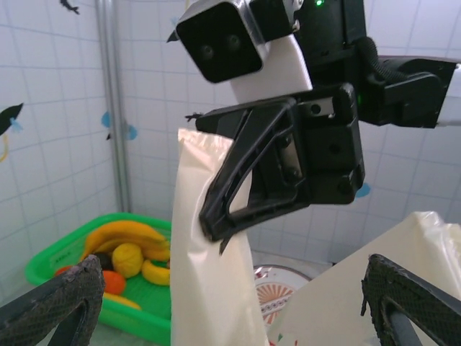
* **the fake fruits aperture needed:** 6.2 cm.
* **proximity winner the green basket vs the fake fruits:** The green basket.
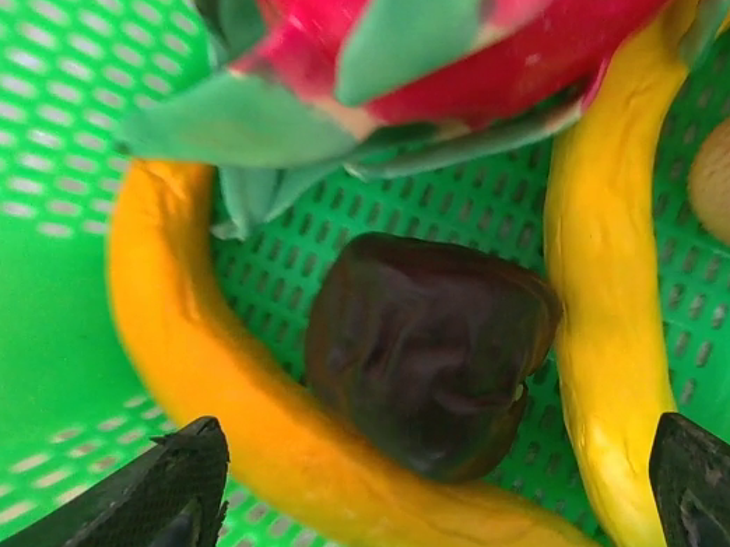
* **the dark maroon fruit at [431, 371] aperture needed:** 5.3 cm.
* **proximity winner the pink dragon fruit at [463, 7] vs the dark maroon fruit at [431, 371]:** The pink dragon fruit.
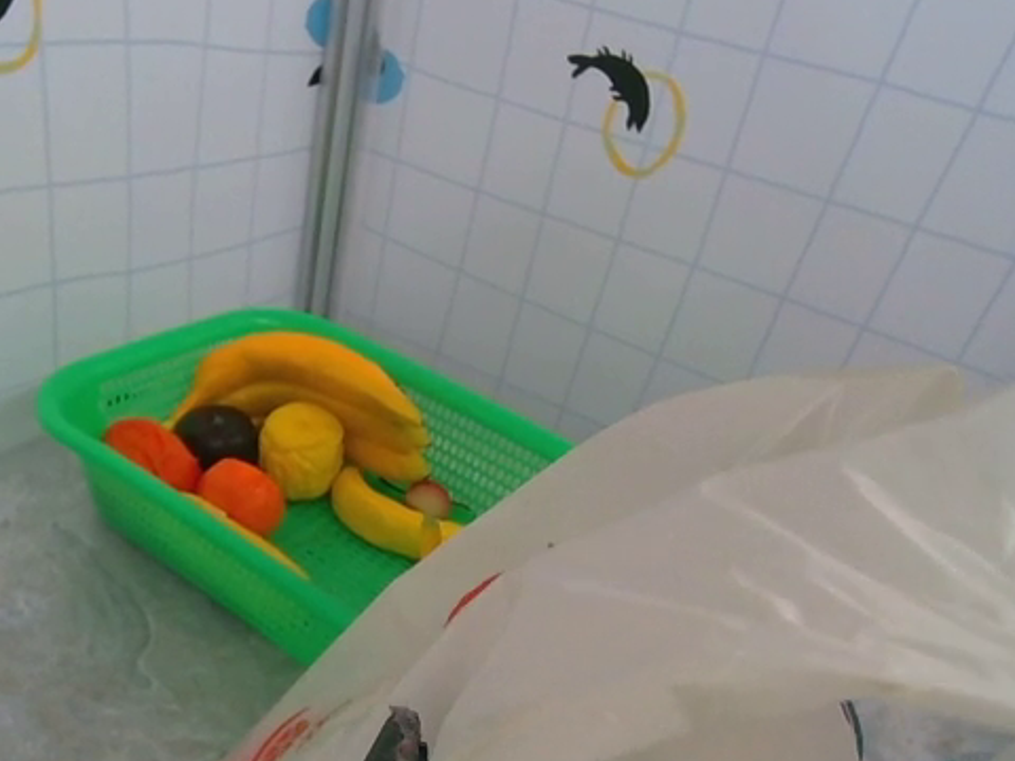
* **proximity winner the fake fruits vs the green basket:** The green basket.
